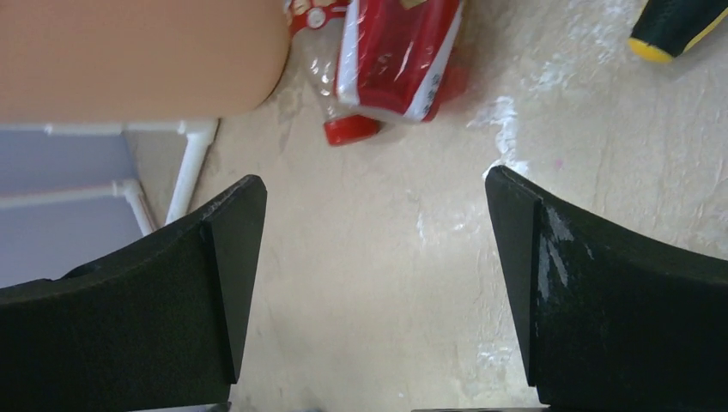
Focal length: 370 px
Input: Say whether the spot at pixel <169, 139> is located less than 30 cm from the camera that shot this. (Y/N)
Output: N.
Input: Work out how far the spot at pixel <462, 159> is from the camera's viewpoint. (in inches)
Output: 10.2 in.
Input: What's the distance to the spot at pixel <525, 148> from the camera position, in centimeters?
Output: 22.9 cm.
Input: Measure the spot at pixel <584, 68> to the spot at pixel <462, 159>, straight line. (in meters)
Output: 0.088 m.
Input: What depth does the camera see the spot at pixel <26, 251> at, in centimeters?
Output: 69.9 cm.
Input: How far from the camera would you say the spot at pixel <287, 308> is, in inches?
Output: 15.7 in.
